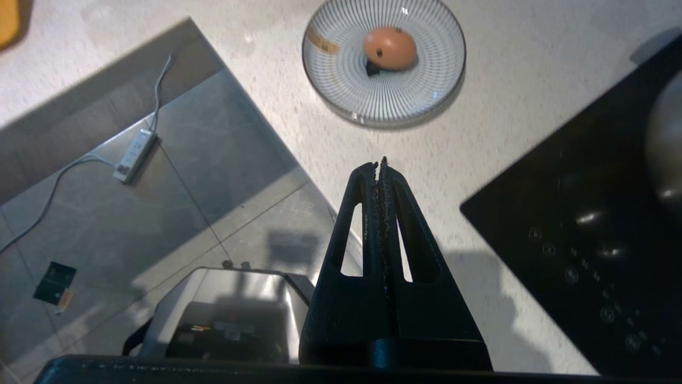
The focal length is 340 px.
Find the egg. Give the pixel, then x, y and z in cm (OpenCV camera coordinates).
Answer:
[390, 48], at (4.9, -15.2, 35.7)

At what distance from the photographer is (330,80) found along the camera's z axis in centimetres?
38.8

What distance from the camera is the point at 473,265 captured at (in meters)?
0.342

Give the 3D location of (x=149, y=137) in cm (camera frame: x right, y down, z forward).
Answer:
(-72.5, -21.0, 126.9)

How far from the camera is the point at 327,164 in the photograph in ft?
1.227

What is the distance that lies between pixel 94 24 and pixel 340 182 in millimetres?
383

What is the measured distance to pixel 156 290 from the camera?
1156 mm

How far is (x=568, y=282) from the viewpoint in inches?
12.97

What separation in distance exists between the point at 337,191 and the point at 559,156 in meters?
0.240

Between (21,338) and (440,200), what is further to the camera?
(21,338)

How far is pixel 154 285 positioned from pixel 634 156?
4.247ft

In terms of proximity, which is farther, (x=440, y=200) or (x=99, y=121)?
(x=99, y=121)

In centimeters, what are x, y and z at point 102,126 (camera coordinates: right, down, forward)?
(-94.2, -26.3, 132.0)

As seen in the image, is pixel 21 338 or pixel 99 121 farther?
pixel 99 121

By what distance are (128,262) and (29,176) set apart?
53.7 centimetres

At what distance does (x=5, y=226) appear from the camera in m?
1.212

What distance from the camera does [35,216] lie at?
122.2 centimetres

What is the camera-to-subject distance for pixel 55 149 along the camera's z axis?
1.297 meters
